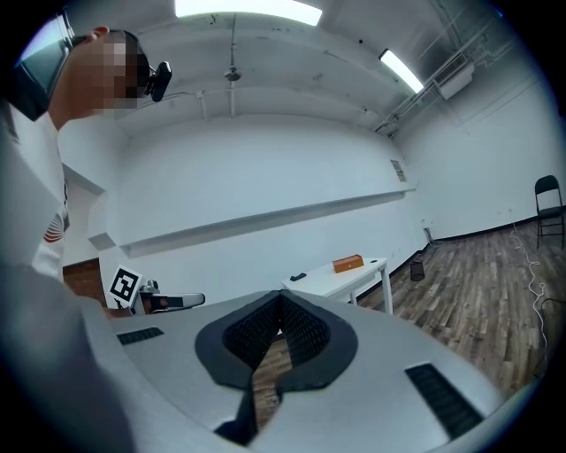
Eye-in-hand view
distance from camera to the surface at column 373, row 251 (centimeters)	188.3
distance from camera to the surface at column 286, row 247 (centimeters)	156.6
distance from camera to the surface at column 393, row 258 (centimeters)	198.4
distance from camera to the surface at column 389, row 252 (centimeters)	197.9
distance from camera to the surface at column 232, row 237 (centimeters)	143.6
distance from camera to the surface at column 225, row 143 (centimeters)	148.8
